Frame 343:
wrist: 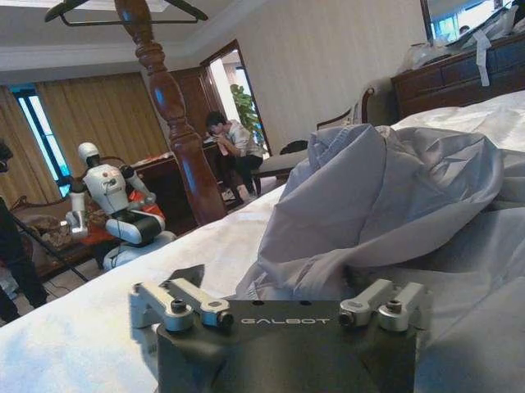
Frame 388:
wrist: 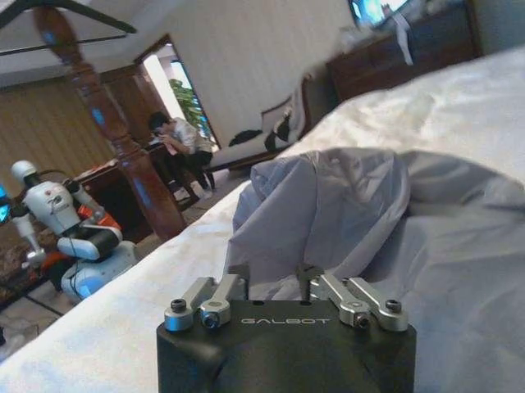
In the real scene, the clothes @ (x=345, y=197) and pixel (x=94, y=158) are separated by 5.50 m, point to point.
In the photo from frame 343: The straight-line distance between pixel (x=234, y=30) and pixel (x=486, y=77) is 3.29 m.
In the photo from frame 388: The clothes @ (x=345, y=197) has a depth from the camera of 0.34 m.
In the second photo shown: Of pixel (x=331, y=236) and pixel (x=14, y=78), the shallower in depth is pixel (x=331, y=236).
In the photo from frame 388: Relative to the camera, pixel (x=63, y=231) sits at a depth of 2.42 m.
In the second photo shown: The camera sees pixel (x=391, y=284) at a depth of 0.26 m.
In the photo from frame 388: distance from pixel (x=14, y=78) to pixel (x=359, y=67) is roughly 4.16 m
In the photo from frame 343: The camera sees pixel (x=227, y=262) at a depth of 0.48 m.
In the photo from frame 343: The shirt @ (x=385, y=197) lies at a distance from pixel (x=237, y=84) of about 4.97 m.
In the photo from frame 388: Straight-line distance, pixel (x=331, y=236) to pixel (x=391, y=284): 0.08 m.
